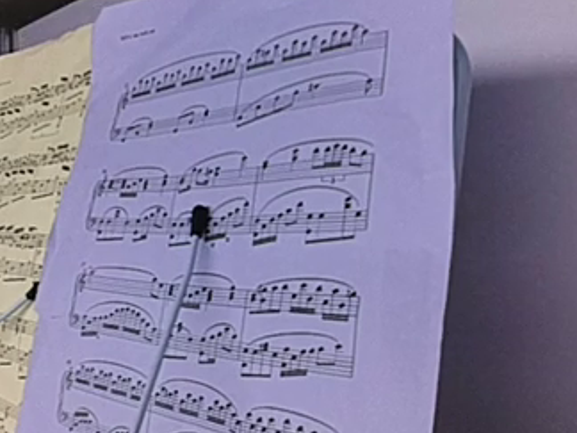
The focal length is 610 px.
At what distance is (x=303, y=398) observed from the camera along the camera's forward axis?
18.5 cm

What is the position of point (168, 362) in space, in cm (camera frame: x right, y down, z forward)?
(-4.7, 5.6, 22.5)

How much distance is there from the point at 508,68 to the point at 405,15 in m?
0.39

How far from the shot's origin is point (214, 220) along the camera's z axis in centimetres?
22.7

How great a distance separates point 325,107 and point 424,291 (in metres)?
0.08

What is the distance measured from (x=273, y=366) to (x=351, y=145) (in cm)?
7.7

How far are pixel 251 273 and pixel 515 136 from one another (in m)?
0.42

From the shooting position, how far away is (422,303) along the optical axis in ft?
0.56

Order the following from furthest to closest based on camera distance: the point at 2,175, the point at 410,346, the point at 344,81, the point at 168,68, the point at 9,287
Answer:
the point at 2,175 → the point at 9,287 → the point at 168,68 → the point at 344,81 → the point at 410,346

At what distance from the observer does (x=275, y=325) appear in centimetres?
19.9

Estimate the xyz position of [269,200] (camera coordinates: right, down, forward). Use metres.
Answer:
(-0.007, -0.006, 0.213)

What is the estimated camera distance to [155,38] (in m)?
0.28

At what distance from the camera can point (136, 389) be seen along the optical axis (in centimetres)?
23.3

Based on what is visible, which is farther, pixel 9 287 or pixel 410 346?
pixel 9 287

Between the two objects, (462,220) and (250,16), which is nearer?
(250,16)

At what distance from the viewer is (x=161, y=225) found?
245 mm

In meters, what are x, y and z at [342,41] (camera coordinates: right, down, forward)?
(0.019, -0.063, 0.211)

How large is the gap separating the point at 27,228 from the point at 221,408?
0.18 m

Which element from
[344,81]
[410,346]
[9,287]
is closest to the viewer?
[410,346]

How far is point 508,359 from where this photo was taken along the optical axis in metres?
0.57

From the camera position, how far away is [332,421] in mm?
177

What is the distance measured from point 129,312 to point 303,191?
9.5cm

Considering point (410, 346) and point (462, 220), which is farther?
point (462, 220)
